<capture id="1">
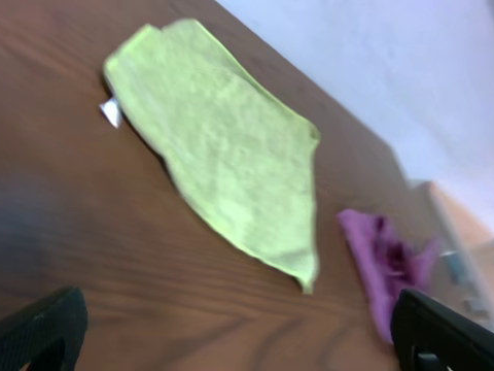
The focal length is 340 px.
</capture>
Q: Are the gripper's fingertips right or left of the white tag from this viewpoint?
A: Right
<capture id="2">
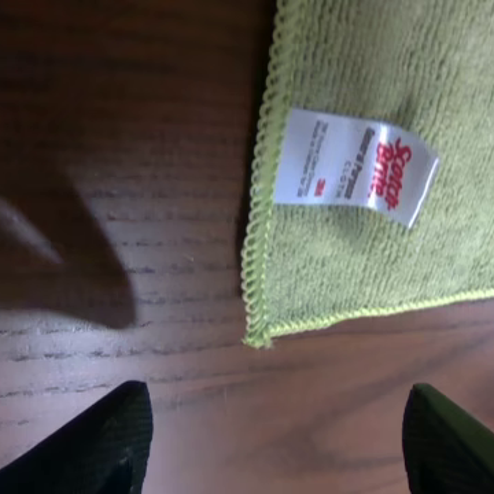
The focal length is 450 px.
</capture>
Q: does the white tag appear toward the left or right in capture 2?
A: Right
